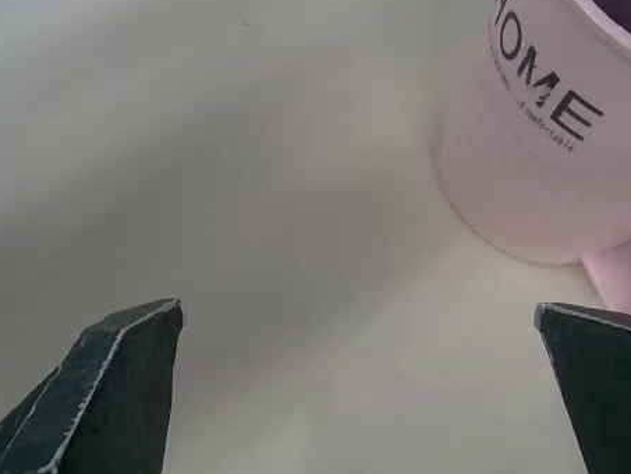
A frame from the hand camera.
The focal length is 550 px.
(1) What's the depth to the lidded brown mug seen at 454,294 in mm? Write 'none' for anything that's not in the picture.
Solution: none
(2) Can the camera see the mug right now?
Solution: yep
